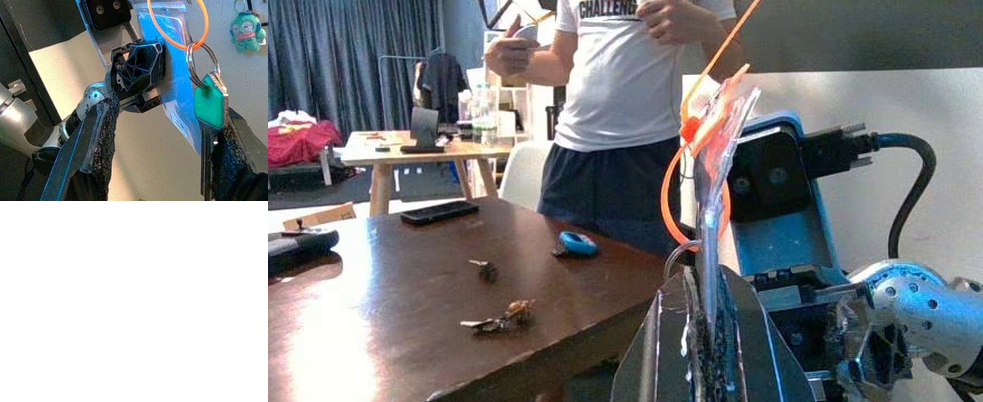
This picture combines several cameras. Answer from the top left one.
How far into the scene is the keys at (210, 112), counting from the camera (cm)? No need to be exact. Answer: 8cm
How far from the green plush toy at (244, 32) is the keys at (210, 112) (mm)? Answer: 469mm
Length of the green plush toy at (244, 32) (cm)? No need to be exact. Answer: 10cm
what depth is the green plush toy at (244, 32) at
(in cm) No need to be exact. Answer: 48cm
